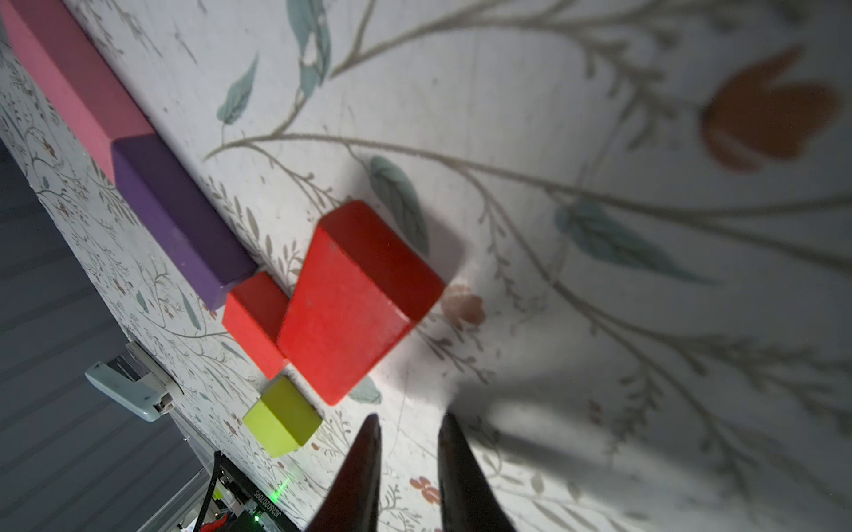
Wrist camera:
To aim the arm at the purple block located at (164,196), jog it 3.5in left and 2.3in up.
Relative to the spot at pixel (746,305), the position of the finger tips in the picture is lower.
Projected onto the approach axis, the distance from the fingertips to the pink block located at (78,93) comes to 2.0in.
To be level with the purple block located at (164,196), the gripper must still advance 1.6in.
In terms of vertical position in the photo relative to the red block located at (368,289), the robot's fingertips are further down.
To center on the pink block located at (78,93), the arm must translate left.
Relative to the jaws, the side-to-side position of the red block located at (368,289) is 0.4in left.
